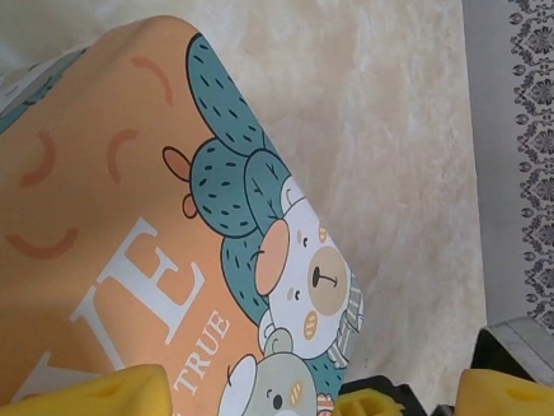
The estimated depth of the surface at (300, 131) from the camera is 0.28 metres.
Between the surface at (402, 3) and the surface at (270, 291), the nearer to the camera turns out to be the surface at (270, 291).
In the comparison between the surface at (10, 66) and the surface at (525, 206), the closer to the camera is the surface at (10, 66).
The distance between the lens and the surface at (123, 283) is 0.10 metres.
